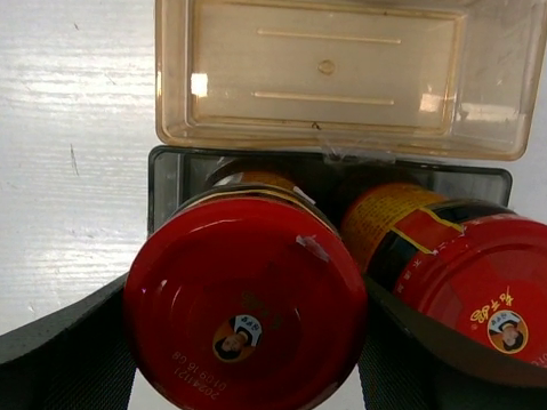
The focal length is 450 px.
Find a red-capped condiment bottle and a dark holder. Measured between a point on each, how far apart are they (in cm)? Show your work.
Red-capped condiment bottle: pixel (246, 307), depth ≈ 10.8 cm
Dark holder: pixel (174, 173), depth ≈ 19.2 cm
Difference across the image ≈ 5.5 cm
Depth difference = 19.2 - 10.8 = 8.4 cm
Straight-line distance = √(difference across the image² + depth difference²) = √(5.5² + 8.4²) = 10.0 cm
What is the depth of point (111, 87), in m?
0.24
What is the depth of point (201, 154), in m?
0.19
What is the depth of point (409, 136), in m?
0.25
